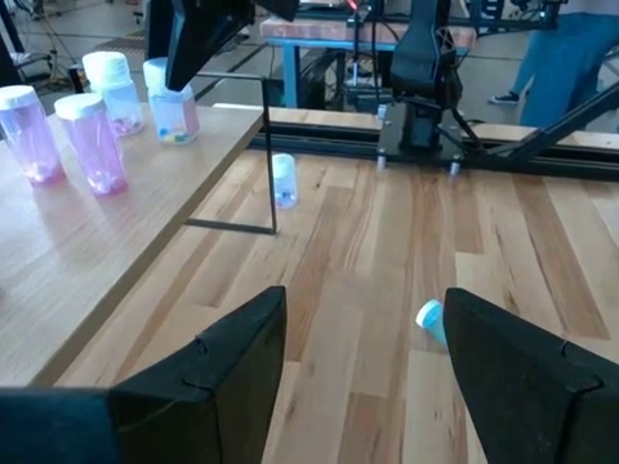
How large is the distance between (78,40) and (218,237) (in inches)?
175.93

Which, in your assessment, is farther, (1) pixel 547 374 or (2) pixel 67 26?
(2) pixel 67 26

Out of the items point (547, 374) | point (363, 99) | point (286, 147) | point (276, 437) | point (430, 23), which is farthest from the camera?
point (363, 99)

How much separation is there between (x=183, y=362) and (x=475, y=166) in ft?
1.970

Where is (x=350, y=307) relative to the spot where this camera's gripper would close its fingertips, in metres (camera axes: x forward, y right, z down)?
(0.282, 0.022, 0.051)

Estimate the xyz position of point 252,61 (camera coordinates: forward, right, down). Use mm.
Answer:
(3740, -503, -1515)

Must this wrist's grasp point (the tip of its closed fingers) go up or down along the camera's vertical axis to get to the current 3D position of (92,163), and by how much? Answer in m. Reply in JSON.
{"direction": "up", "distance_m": 0.064}

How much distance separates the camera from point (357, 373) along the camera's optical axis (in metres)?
0.334

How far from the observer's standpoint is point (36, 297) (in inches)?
8.34

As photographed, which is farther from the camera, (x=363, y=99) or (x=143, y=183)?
(x=363, y=99)

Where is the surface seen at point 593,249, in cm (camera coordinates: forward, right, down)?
(44.4, 31.8, 1.9)

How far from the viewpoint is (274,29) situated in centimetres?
150.6

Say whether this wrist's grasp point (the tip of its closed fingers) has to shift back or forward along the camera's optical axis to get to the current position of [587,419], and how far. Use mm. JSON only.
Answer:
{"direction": "back", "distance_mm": 54}

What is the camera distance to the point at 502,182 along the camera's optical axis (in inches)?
22.26

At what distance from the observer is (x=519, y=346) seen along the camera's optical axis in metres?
0.071

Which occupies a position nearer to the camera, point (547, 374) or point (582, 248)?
point (547, 374)

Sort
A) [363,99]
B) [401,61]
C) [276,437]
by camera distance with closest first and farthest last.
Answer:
1. [276,437]
2. [401,61]
3. [363,99]

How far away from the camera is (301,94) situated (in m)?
1.764

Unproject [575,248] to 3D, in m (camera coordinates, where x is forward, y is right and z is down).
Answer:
(0.447, 0.298, 0.018)

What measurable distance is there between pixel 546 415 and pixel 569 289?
400 mm

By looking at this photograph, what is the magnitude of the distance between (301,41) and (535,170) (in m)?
1.180

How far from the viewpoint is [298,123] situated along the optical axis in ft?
2.296

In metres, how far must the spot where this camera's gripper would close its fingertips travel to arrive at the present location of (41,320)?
0.169

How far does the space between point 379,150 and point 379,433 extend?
0.412m

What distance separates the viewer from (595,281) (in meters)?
0.403

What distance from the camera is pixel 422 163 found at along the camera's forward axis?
59.7 cm

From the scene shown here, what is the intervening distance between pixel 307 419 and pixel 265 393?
0.248 metres
